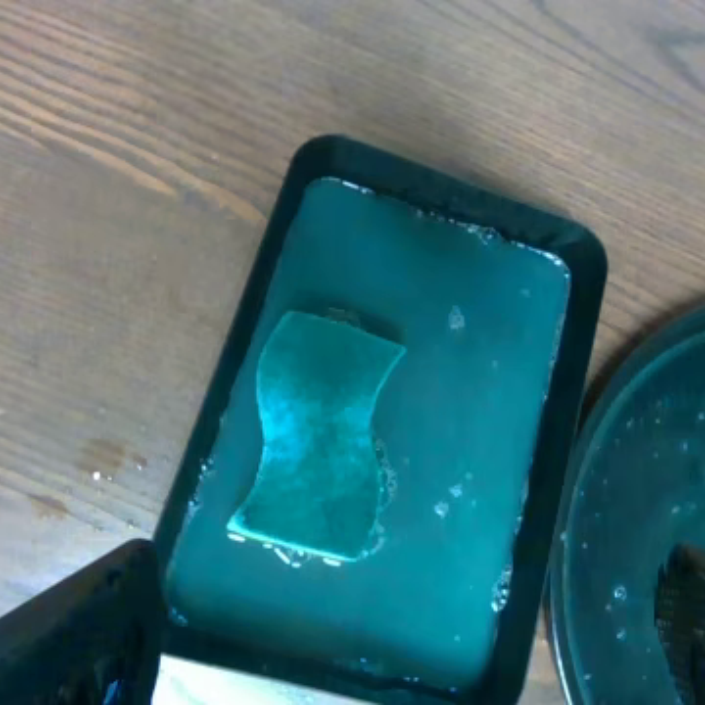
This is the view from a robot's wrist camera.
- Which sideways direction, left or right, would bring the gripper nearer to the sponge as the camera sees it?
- left
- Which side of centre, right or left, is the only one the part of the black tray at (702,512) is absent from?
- left
